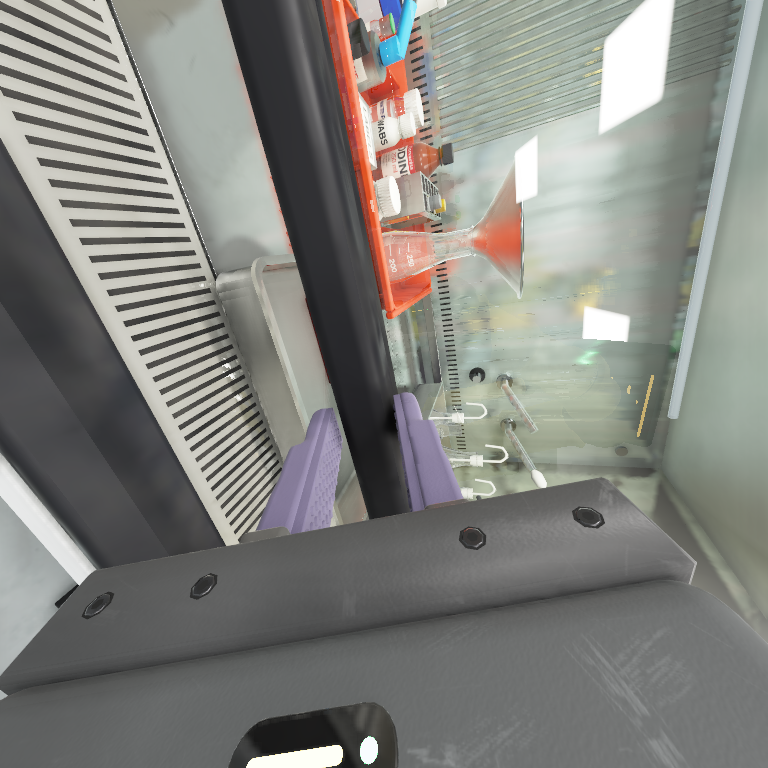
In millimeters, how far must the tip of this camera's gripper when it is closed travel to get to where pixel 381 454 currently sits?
19

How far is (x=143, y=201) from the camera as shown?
202 mm

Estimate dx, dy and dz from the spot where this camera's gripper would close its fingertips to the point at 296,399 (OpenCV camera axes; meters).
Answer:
(-0.067, -0.004, 0.110)

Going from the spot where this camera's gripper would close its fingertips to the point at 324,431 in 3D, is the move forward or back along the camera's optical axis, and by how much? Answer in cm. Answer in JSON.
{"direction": "back", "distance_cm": 2.4}

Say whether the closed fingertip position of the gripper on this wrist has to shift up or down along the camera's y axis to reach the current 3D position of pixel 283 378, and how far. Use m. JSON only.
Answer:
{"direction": "up", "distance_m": 0.022}

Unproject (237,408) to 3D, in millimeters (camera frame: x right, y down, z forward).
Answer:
(-129, 22, 266)

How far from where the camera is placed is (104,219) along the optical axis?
0.18 meters

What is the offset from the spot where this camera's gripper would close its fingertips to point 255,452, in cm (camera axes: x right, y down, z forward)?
(-11.2, 4.7, 13.1)

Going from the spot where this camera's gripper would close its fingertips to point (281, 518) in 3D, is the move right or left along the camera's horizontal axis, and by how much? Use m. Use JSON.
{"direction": "left", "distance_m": 0.020}

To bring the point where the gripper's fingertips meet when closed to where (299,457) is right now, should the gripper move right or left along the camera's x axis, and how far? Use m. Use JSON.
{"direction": "left", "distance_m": 0.023}

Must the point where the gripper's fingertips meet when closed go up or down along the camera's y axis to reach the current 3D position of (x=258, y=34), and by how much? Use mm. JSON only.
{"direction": "up", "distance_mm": 120}

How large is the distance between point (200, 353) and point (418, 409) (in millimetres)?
192

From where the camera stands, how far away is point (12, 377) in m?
0.13

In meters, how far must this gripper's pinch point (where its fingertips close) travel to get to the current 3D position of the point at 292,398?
0.14

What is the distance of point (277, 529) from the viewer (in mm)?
78

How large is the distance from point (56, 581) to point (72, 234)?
95.9 centimetres

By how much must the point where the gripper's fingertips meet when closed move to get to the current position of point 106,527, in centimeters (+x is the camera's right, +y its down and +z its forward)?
(-14.1, 6.0, 1.1)

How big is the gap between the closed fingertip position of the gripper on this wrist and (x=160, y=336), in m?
0.16

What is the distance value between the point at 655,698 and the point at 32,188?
274 millimetres

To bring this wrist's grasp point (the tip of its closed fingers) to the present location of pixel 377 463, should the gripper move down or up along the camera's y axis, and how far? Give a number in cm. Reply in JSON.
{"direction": "down", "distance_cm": 2.2}
